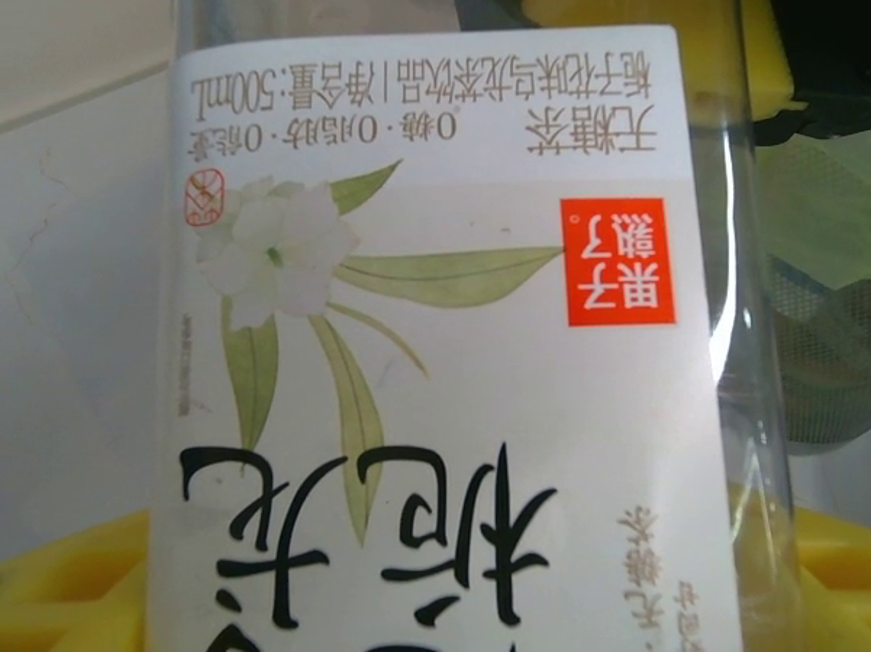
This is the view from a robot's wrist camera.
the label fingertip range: 0.053 meters.
